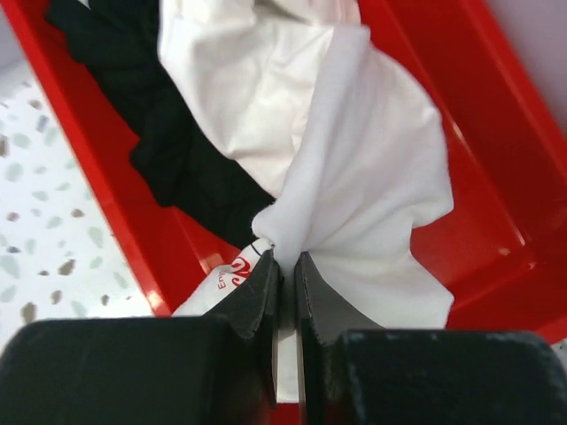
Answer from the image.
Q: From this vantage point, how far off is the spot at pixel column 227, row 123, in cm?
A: around 19.9 centimeters
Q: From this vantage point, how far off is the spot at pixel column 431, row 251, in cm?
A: around 29.5 centimeters
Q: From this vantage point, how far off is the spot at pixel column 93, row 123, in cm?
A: around 25.5 centimeters
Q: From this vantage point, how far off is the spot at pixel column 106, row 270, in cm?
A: around 32.0 centimeters
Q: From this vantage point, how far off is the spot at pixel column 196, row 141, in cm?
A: around 28.8 centimeters
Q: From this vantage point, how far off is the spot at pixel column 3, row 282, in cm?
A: around 32.7 centimeters
